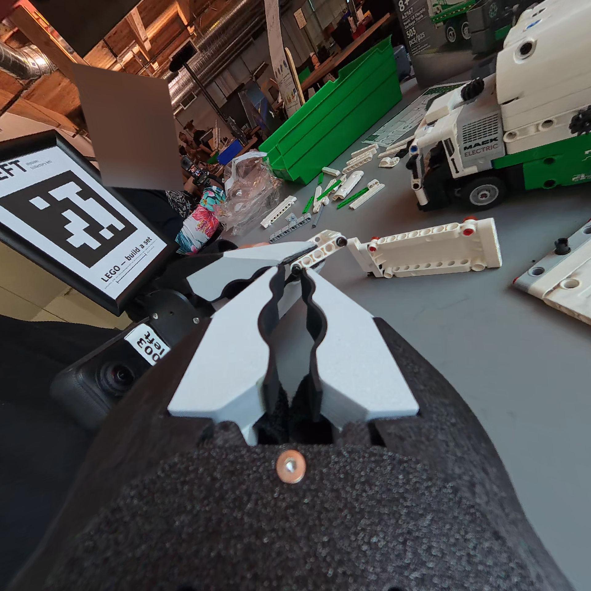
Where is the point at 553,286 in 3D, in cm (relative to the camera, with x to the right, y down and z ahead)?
(13.8, -0.5, 13.3)

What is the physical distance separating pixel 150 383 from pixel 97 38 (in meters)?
4.424

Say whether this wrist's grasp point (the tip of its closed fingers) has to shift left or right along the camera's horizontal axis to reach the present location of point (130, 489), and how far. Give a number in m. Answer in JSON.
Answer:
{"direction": "left", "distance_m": 0.030}

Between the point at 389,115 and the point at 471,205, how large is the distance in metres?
0.413

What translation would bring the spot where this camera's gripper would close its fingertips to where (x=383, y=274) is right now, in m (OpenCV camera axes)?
(0.080, -0.004, 0.069)

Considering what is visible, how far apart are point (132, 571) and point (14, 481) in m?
0.244

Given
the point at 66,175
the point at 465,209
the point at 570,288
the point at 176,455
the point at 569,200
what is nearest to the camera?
the point at 176,455

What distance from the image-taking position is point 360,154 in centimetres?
45.2

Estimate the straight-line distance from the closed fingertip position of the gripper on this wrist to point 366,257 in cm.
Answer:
8.7

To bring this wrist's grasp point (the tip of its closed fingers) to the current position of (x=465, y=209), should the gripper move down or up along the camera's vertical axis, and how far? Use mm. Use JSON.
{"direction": "up", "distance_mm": 60}

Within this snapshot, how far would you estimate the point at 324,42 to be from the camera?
4696mm

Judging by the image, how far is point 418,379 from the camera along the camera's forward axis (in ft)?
0.235

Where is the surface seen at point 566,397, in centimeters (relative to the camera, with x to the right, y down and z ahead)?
(12.1, 4.5, 11.0)

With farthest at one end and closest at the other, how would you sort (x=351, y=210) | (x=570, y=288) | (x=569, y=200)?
(x=351, y=210)
(x=569, y=200)
(x=570, y=288)

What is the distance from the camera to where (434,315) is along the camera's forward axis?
172 mm

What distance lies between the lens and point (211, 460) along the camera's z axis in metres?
0.050

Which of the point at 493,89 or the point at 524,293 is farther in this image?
the point at 493,89

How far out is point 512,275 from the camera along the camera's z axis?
0.158 metres

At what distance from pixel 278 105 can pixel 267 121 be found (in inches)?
114.87

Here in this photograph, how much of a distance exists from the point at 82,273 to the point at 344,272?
476 millimetres

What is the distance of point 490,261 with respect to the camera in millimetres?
163

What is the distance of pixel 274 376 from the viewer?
0.077 metres

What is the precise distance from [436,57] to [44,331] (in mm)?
711

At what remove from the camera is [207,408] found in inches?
2.53

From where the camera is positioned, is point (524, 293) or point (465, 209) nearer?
point (524, 293)

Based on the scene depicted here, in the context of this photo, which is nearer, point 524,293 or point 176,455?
point 176,455

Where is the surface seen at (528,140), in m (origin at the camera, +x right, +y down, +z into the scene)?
(0.145, -0.096, 0.154)
